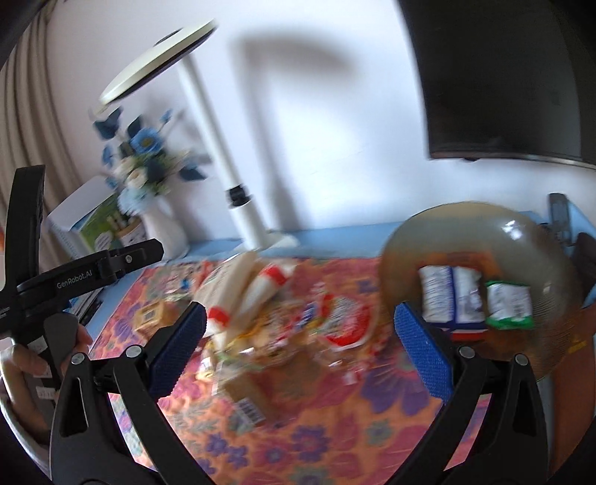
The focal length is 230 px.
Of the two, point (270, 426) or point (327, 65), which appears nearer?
point (270, 426)

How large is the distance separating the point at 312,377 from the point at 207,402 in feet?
0.439

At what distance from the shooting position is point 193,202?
1.616ft

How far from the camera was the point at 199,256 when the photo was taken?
0.481m

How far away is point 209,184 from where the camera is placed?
453mm

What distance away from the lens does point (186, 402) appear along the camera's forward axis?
0.691ft

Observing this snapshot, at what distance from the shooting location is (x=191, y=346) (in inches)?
3.45

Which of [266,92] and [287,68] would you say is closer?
[287,68]

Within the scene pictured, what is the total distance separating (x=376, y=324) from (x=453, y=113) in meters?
0.251

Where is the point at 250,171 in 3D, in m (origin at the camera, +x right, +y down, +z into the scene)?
(-0.092, -0.130, 0.415)

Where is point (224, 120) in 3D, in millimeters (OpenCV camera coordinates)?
(-135, -215, 360)

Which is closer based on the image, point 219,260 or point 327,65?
point 327,65

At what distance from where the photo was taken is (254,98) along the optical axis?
32.8 centimetres

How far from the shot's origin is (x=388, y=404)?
168 millimetres

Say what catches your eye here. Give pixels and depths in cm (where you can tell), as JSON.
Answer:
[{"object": "blue-and-white packet", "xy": [453, 299], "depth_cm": 20.0}, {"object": "green-and-white packet", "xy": [509, 304]}]

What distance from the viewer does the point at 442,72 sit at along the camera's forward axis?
166 mm

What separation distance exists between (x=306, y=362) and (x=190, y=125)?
1.473 ft

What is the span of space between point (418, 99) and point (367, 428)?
0.422m
